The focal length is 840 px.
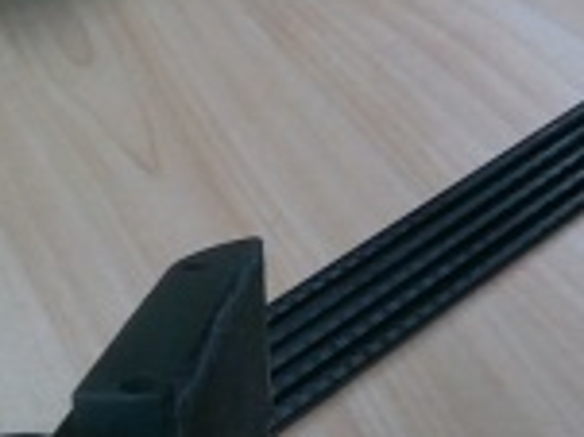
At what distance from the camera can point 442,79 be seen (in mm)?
228

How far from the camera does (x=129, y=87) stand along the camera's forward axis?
25.3 centimetres

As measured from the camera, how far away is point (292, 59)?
0.244m

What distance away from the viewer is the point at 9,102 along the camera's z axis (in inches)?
10.28

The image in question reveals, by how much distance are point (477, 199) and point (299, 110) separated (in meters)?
0.058

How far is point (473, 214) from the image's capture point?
0.665 ft

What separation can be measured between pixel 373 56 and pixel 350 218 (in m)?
0.052

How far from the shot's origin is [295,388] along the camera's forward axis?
0.193 meters

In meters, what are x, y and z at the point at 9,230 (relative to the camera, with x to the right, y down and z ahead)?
(-0.074, 0.003, 0.237)

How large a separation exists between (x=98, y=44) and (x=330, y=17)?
2.78 inches

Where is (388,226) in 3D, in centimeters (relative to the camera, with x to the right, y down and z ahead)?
(2.5, 0.2, 21.0)

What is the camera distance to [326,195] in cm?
21.9

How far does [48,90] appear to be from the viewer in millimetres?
260

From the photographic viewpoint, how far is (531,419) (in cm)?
17.8

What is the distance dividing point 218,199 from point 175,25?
65 millimetres

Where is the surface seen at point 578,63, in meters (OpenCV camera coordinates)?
(0.078, -0.042, 0.220)
